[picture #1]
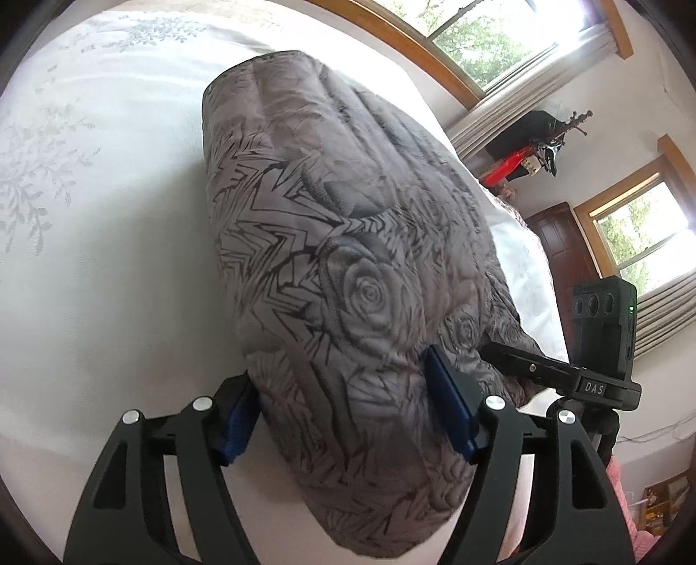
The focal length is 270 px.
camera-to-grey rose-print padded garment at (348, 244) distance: 0.096 meters
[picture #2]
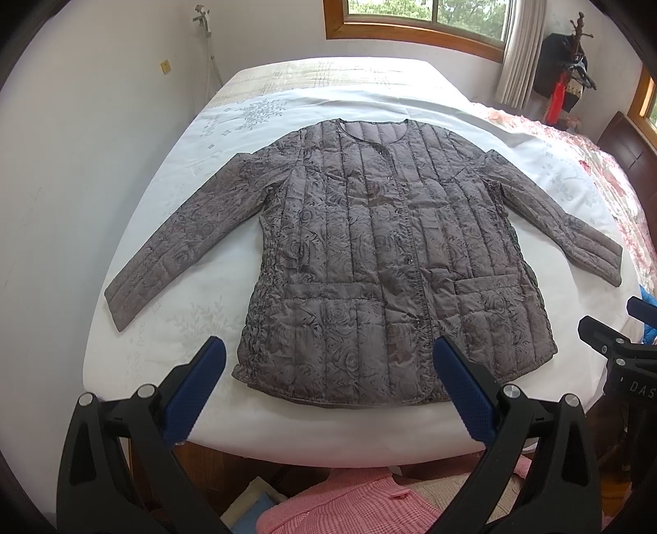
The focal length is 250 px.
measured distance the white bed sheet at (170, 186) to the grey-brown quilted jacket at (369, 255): 0.452 meters
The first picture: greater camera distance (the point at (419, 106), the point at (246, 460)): the point at (419, 106)
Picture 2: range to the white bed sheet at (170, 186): 0.454 meters
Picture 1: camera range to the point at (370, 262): 0.098 meters
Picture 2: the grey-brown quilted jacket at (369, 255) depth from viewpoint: 0.293 meters
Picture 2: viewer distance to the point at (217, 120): 0.596 meters
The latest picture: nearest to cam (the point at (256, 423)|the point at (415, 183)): the point at (256, 423)
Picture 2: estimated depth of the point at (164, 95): 0.928 meters
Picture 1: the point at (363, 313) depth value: 0.093 meters
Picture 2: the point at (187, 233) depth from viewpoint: 0.357 meters
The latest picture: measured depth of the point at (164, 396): 0.066 meters
